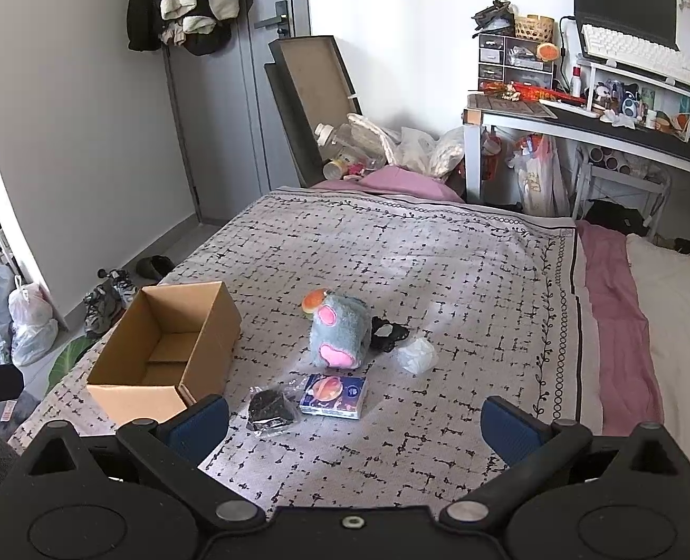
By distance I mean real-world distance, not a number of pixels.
How long would a straight line from the point at (21, 317) to the point at (86, 177) be? A rough figure will do. -> 2 ft
Give me the depth of the point at (279, 3). A rough figure will do. -> 4 ft
Which is nearer to the camera, would you say: the point at (104, 372) or the point at (178, 109)? -> the point at (104, 372)
quick q: the point at (21, 317) farther from cam than the point at (115, 163)? Yes or no? -> no
